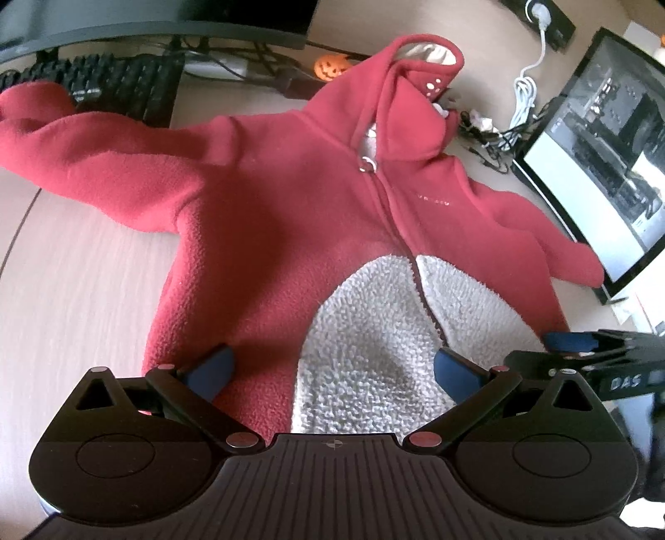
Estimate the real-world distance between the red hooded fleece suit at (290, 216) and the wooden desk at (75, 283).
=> Close to 5.9 inches.
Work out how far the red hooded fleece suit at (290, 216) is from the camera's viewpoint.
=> Its depth is about 8.2 inches.
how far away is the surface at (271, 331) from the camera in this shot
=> Estimated at 6.0 inches.
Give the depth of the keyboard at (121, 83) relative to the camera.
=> Somewhere near 8.2 inches.
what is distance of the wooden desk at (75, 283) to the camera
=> The depth is 5.5 inches.
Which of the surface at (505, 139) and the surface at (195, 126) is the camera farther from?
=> The surface at (505, 139) is farther.
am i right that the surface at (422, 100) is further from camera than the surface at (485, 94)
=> no
